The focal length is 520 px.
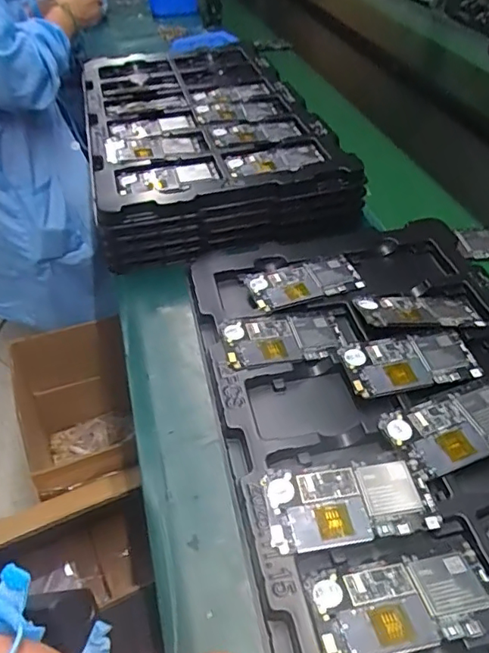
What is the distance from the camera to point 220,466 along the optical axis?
44.8 centimetres

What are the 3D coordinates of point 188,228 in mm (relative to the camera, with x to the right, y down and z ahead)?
(-67, -117, 627)

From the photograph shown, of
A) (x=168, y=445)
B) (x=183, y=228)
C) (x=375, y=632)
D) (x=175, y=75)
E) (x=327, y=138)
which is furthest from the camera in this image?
(x=175, y=75)

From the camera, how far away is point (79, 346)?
45.89 inches

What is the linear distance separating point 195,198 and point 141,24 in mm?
1379

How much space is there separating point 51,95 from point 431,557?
41.74 inches

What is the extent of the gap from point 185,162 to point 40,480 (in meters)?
0.58

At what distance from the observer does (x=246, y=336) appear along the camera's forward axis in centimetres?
53.0

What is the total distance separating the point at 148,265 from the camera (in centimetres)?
65.3

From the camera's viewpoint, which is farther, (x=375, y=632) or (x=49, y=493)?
(x=49, y=493)

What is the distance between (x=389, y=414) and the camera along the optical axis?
454 mm

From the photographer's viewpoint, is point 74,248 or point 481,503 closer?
point 481,503

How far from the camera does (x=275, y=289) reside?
586 mm

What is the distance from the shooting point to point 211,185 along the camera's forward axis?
2.075ft

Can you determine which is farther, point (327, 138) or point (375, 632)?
point (327, 138)

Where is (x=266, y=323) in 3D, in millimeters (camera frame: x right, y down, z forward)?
(23, -3, 547)

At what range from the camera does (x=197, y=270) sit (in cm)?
62.1

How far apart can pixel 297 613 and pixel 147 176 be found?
53.6 cm

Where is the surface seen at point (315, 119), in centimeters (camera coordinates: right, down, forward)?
(10.3, -30.2, 76.2)

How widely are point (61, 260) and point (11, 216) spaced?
13.9 cm

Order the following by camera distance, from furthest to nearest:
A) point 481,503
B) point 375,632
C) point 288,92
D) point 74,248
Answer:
1. point 74,248
2. point 288,92
3. point 481,503
4. point 375,632

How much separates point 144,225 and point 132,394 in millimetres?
208

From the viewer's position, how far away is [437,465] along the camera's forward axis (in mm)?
420
